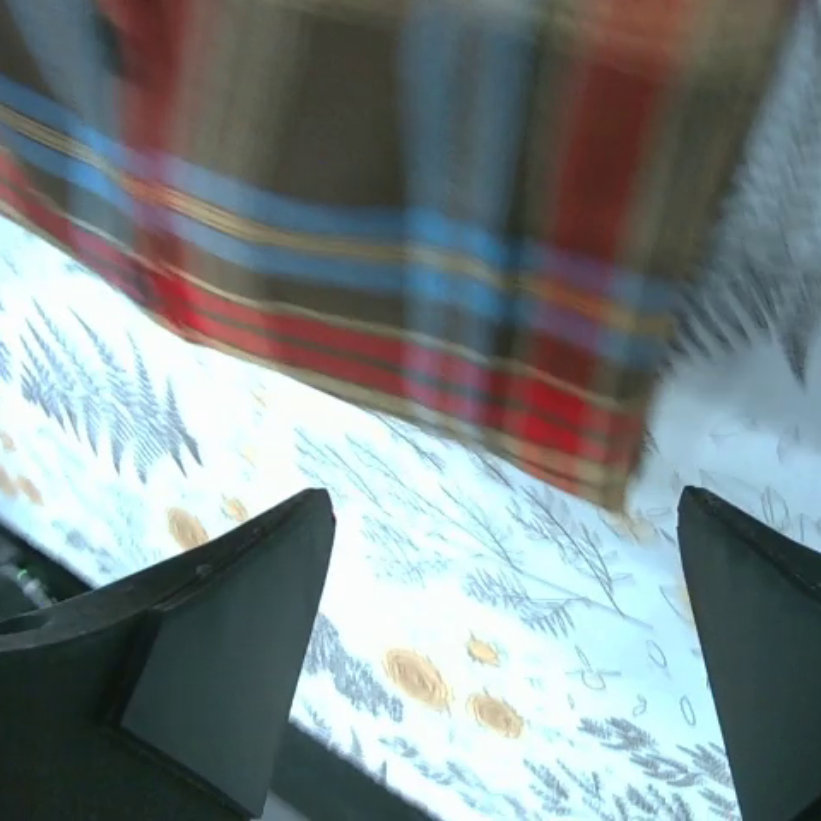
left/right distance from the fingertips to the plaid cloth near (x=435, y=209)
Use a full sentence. The lateral shift required before the jaws line up with the plaid cloth near (x=435, y=209) is 1.5 cm to the left.
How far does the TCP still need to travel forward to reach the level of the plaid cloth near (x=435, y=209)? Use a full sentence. The forward distance from the fingertips along the tool axis to the plaid cloth near (x=435, y=209) is 4.5 cm.
